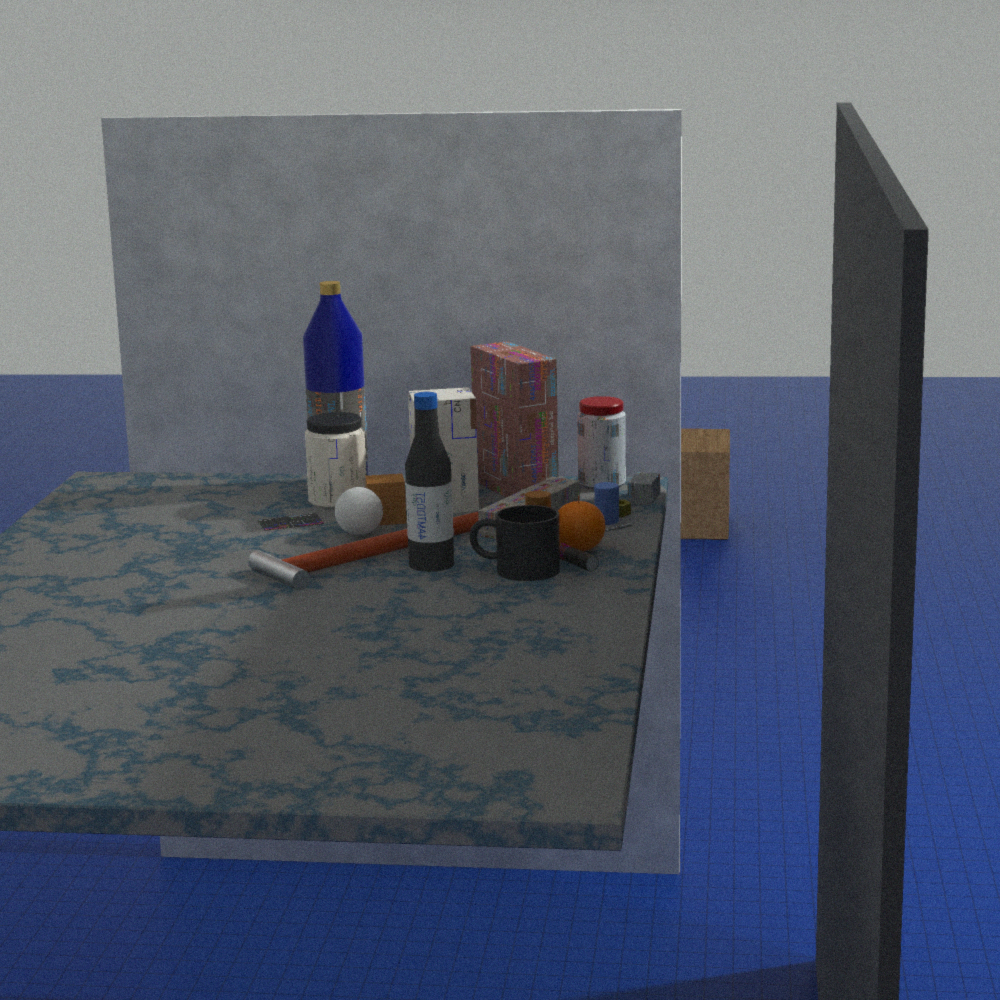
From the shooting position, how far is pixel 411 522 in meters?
2.512

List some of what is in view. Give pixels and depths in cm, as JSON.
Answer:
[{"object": "box", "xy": [514, 416], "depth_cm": 277.4}, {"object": "hammer", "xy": [339, 554], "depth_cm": 254.0}]

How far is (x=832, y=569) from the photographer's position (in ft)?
8.952

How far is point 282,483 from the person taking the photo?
294.4 cm

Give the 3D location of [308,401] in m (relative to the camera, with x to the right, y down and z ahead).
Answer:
(-0.285, -0.146, 2.866)

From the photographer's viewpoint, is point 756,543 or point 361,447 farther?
point 756,543

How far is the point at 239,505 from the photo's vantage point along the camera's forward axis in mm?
2836

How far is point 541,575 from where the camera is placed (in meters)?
2.475

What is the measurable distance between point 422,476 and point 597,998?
1.024 m

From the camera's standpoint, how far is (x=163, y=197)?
3.199 m

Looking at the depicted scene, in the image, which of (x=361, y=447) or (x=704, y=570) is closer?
(x=361, y=447)

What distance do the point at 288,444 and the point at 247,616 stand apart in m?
0.957

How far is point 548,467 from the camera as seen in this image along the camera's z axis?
2805 millimetres

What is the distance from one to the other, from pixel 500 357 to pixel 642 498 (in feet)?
0.949

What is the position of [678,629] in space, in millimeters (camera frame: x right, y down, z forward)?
(306, 222, 3307)

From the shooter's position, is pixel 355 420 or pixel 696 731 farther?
pixel 696 731

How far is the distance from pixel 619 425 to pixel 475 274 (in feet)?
1.554

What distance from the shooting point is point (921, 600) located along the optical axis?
4792 millimetres
